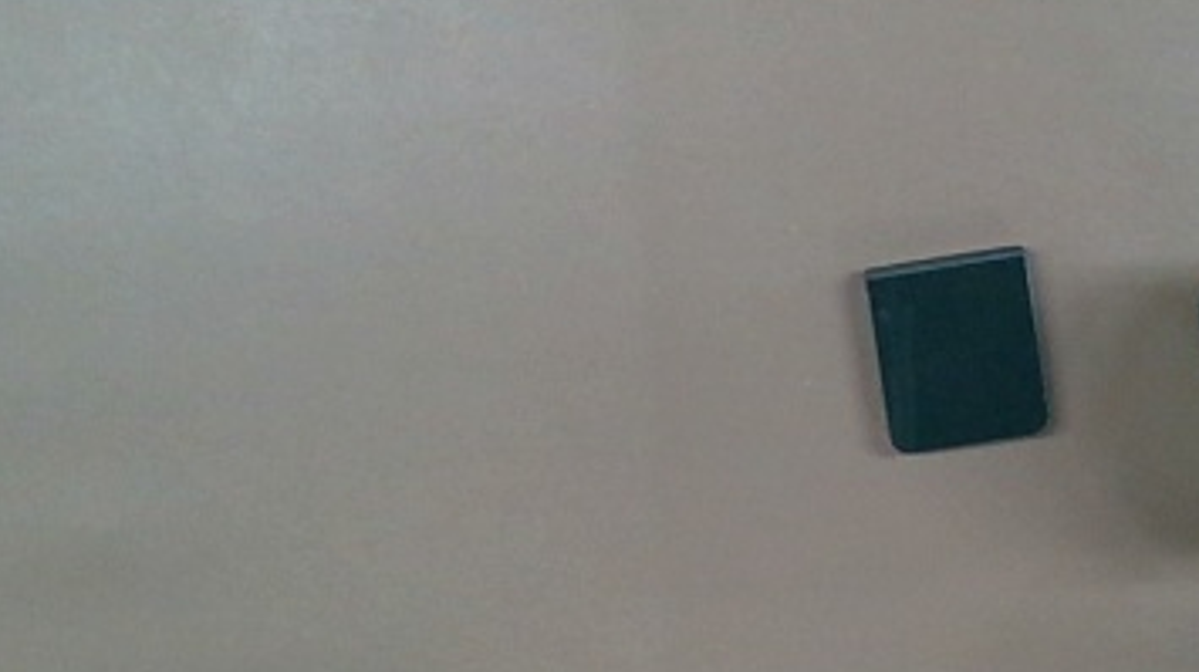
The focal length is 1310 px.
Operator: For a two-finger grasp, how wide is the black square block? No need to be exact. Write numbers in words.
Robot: Seven centimetres.
